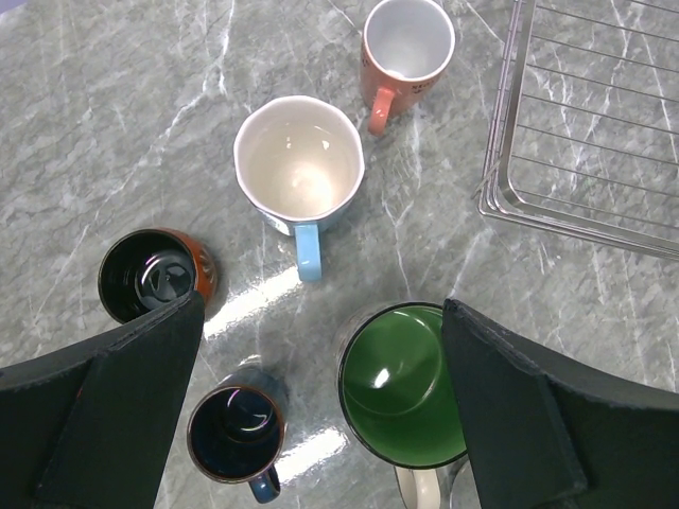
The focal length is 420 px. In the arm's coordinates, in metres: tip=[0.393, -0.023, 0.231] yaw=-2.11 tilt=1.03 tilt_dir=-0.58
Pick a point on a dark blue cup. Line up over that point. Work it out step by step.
Dark blue cup: pixel (237, 423)
Spot straight below the gripper: (318, 312)
Gap right in the image ≈ -0.064 m
Gap up in the image ≈ -0.091 m
Image right, in the arm's axes = (cos(yaw), sin(yaw)) = (cos(-2.11), sin(-2.11)) = (-0.513, -0.858)
Image up, in the arm's axes = (-sin(yaw), cos(yaw)) = (0.858, -0.513)
Move = gap right × image right + gap up × image up = -0.064 × (-0.513, -0.858) + (-0.091) × (0.858, -0.513) = (-0.045, 0.102) m
Goal = tip + move = (0.393, -0.023) + (-0.045, 0.102) = (0.348, 0.079) m
Length of the move = √((-0.045)² + 0.102²) = 0.111 m
Lined up before the move (within 0.02 m)? 0.111 ≥ 0.02, so no
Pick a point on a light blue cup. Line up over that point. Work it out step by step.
Light blue cup: pixel (298, 151)
Spot straight below the gripper: (318, 312)
Gap right in the image ≈ -0.015 m
Gap up in the image ≈ 0.107 m
Image right, in the arm's axes = (cos(yaw), sin(yaw)) = (cos(-2.11), sin(-2.11)) = (-0.513, -0.858)
Image up, in the arm's axes = (-sin(yaw), cos(yaw)) = (0.858, -0.513)
Move = gap right × image right + gap up × image up = -0.015 × (-0.513, -0.858) + 0.107 × (0.858, -0.513) = (0.100, -0.042) m
Goal = tip + move = (0.393, -0.023) + (0.100, -0.042) = (0.493, -0.065) m
Length of the move = √(0.100² + (-0.042)²) = 0.108 m
Lined up before the move (within 0.02 m)? 0.108 ≥ 0.02, so no
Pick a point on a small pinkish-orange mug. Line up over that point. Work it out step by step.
Small pinkish-orange mug: pixel (408, 34)
Spot straight below the gripper: (318, 312)
Gap right in the image ≈ 0.069 m
Gap up in the image ≈ 0.221 m
Image right, in the arm's axes = (cos(yaw), sin(yaw)) = (cos(-2.11), sin(-2.11)) = (-0.513, -0.858)
Image up, in the arm's axes = (-sin(yaw), cos(yaw)) = (0.858, -0.513)
Move = gap right × image right + gap up × image up = 0.069 × (-0.513, -0.858) + 0.221 × (0.858, -0.513) = (0.154, -0.173) m
Goal = tip + move = (0.393, -0.023) + (0.154, -0.173) = (0.547, -0.196) m
Length of the move = √(0.154² + (-0.173)²) = 0.232 m
Lined up before the move (within 0.02 m)? 0.232 ≥ 0.02, so no
